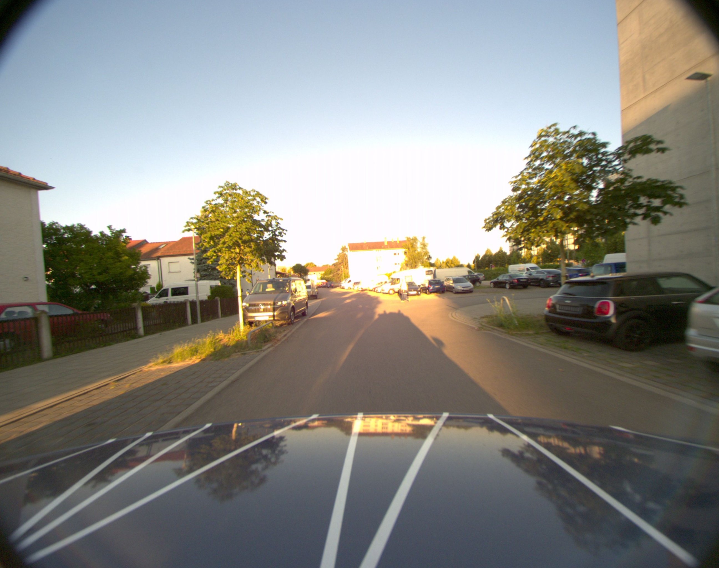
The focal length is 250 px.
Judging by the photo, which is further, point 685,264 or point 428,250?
point 428,250

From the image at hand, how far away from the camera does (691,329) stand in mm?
3398

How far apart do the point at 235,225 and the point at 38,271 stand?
961cm

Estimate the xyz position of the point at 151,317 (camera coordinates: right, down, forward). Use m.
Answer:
(-7.76, 1.12, 9.34)

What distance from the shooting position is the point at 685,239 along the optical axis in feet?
28.1

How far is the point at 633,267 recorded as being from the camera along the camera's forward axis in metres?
10.2

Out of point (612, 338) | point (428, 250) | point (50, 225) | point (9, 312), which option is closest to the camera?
point (612, 338)

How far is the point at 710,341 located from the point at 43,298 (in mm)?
17591

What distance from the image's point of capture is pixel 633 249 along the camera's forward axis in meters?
10.1

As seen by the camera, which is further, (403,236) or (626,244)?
(403,236)

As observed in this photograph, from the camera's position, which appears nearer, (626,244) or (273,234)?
(273,234)

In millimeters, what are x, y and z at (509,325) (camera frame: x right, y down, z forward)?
(4333, 1121, 7374)

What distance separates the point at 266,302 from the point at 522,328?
8394 millimetres

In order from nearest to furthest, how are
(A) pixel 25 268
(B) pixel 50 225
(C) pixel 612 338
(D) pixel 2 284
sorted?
(C) pixel 612 338, (D) pixel 2 284, (A) pixel 25 268, (B) pixel 50 225

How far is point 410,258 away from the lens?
5965 cm

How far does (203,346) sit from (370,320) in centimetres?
654

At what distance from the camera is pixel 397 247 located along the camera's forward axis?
70397 millimetres

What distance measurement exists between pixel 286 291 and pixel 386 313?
17.2 feet

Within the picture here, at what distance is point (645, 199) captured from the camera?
6072 mm

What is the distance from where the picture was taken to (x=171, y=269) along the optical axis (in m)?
30.9

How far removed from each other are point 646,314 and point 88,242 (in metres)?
19.1

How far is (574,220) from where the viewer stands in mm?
6112

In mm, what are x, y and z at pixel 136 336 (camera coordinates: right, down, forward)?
(-7665, 1692, 8623)
